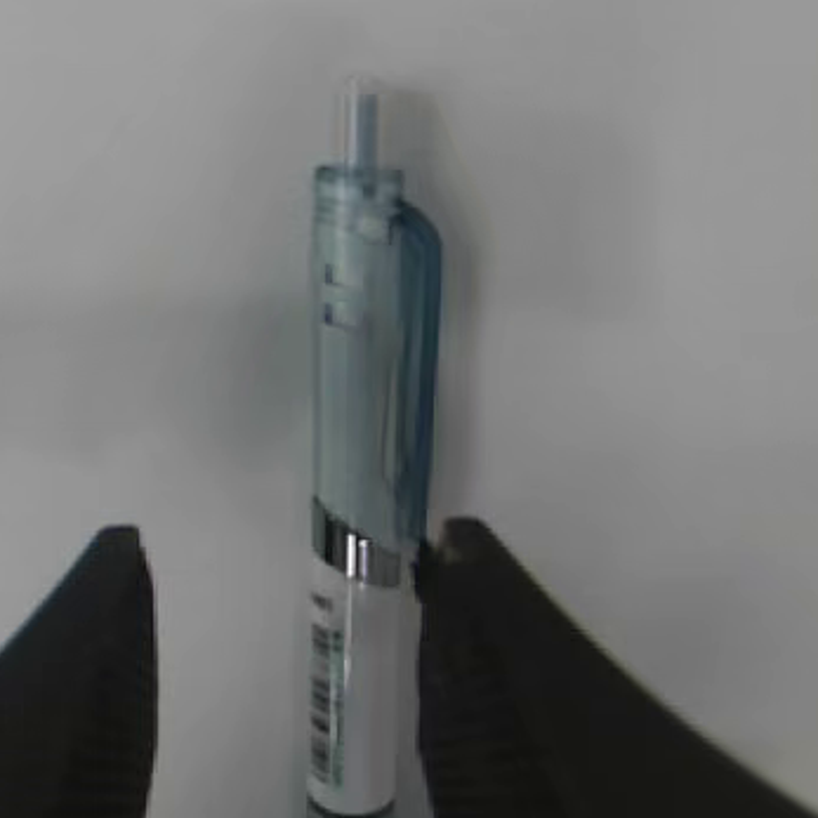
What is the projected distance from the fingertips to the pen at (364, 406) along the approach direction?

Approx. 24 millimeters

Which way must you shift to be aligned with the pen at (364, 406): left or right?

Right

